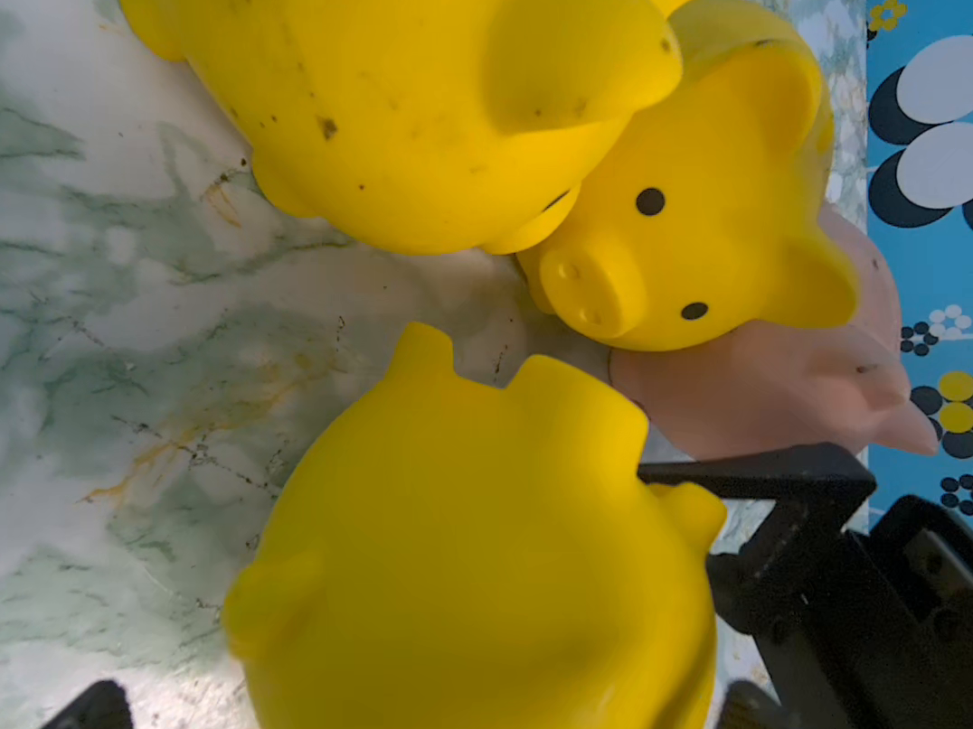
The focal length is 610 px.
**For the fingertips, which is closer: the pink pig at column 766, row 388 or the yellow pig at column 470, row 614?**
yellow pig

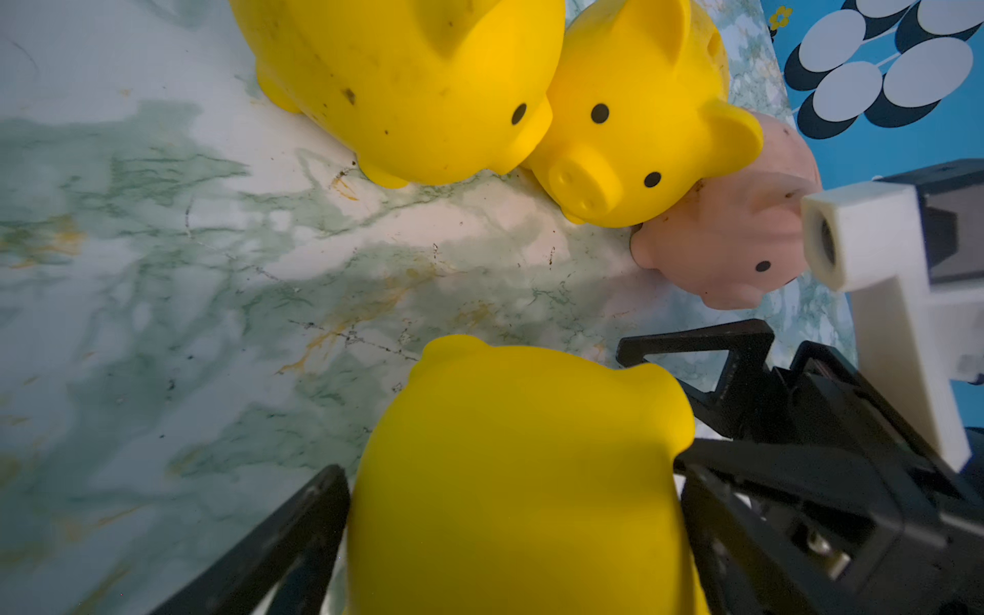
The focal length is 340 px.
**For the fingertips, which is closer: the pink pig at column 722, row 244 or the yellow pig at column 422, row 80?**
yellow pig

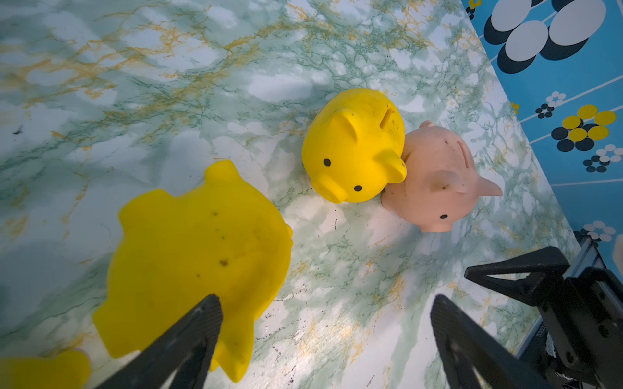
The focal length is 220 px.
**For the fingertips, which is closer: the pale pink plastic pig-shaped bank at column 433, row 199 or the scuffed piggy bank at column 353, row 143?**
scuffed piggy bank

